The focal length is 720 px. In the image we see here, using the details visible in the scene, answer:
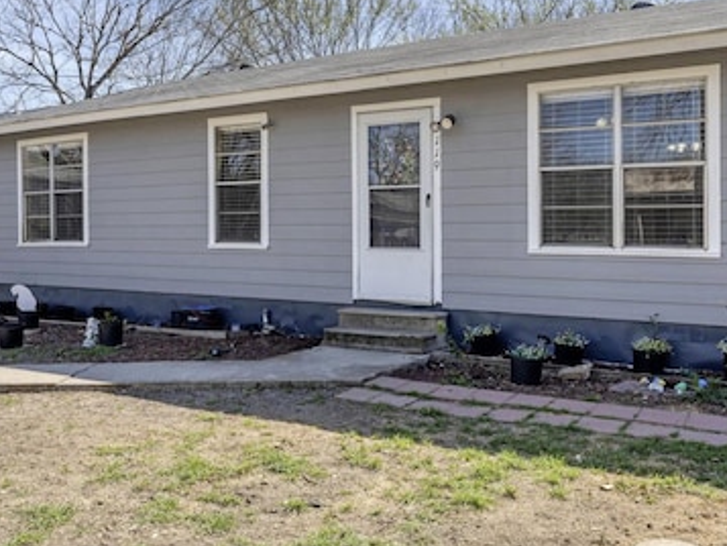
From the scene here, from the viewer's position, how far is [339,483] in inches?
145

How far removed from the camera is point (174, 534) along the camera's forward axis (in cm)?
311

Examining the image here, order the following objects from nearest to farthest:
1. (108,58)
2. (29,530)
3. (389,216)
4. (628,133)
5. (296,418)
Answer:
(29,530) < (296,418) < (628,133) < (389,216) < (108,58)

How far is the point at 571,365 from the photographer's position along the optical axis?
611 centimetres

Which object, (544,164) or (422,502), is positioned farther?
(544,164)

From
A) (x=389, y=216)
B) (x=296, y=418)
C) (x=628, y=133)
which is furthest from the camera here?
(x=389, y=216)

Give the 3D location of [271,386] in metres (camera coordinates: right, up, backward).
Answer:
(-0.74, -0.91, -5.89)

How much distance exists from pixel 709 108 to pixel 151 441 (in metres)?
4.79

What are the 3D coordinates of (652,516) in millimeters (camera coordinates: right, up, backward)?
(1263, -1057, -3185)

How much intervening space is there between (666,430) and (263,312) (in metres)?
4.89

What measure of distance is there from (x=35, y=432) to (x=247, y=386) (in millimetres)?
1666

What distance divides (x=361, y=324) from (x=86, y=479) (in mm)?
3795

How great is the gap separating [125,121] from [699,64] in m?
6.86

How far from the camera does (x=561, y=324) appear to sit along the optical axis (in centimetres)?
641

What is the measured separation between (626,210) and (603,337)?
3.62ft

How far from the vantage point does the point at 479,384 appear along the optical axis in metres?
5.82

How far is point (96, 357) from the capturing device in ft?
23.9

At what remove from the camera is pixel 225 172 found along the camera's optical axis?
28.0 feet

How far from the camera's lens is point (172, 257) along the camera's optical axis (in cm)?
904

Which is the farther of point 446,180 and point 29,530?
point 446,180

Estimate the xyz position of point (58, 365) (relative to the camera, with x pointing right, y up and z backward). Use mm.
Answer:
(-2852, -857, -6828)

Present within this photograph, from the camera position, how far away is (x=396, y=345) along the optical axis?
6.91 meters

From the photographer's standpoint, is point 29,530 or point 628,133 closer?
point 29,530
